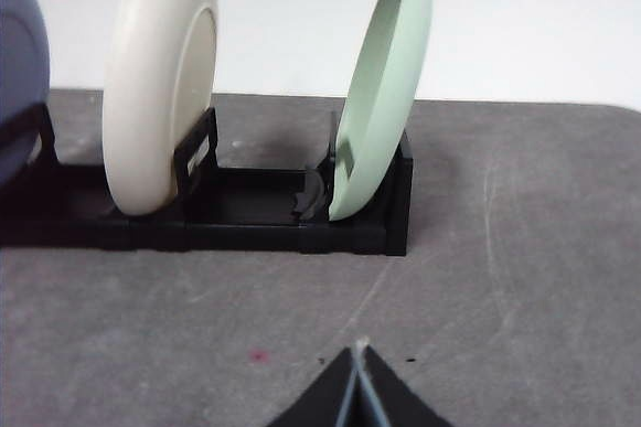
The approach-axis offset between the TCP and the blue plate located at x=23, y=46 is 304 millimetres.
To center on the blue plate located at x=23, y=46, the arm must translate left.
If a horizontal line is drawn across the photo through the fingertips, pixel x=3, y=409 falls below it.
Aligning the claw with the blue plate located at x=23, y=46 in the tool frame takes 259 millimetres left and 90 millimetres up.
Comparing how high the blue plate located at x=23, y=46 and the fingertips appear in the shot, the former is higher.
